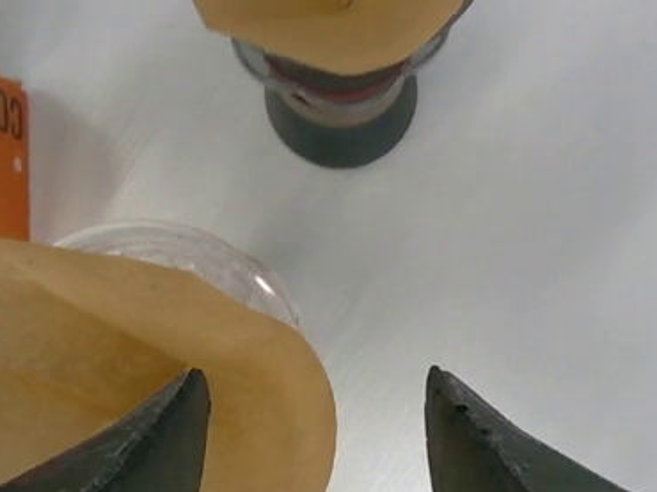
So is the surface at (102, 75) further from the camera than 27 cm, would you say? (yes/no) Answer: yes
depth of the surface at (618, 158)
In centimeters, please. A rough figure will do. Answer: About 42 cm from the camera.
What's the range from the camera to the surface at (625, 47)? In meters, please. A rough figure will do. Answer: Around 0.43 m.
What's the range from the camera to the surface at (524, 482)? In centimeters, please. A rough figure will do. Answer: Somewhere near 9 cm.
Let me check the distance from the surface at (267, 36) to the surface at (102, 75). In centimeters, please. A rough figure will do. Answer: It's about 26 cm.
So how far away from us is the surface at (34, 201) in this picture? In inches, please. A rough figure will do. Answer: It's 17 in away.
